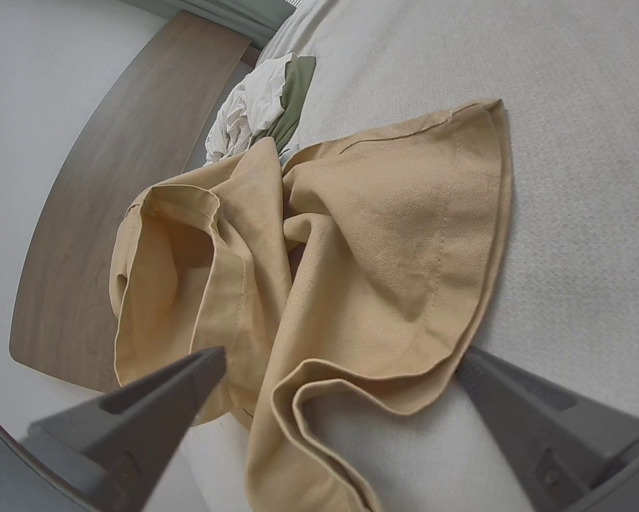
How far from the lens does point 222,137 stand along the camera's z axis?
39.5 centimetres

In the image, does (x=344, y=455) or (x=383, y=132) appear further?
(x=383, y=132)

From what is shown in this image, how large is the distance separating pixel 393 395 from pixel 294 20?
3.184 ft

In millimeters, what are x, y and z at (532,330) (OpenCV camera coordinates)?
(66, 26, 64)

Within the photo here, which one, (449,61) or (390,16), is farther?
(390,16)

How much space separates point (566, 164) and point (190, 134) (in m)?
0.992

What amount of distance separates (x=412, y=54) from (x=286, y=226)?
0.148 metres

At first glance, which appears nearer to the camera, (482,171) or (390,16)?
(482,171)

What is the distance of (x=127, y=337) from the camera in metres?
0.158

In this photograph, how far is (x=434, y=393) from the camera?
83 millimetres

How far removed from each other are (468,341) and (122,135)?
3.307 feet

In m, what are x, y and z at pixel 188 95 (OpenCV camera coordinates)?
(-0.509, -0.590, 0.788)

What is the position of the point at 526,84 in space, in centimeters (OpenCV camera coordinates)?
(8.8, -7.0, 7.2)

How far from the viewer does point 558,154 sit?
62 millimetres

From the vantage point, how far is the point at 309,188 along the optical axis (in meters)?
0.142

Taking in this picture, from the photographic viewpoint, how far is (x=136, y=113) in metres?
0.687

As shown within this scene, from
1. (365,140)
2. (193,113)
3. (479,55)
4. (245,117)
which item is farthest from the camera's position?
(193,113)

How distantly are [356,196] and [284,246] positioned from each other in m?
0.065

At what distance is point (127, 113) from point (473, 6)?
39.80 inches

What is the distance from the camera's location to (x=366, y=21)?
7.97 inches

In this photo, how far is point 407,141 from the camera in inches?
4.54

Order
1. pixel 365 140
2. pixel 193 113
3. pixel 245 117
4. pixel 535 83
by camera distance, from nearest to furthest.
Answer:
pixel 535 83
pixel 365 140
pixel 245 117
pixel 193 113

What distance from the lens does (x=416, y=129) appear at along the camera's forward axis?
0.116m
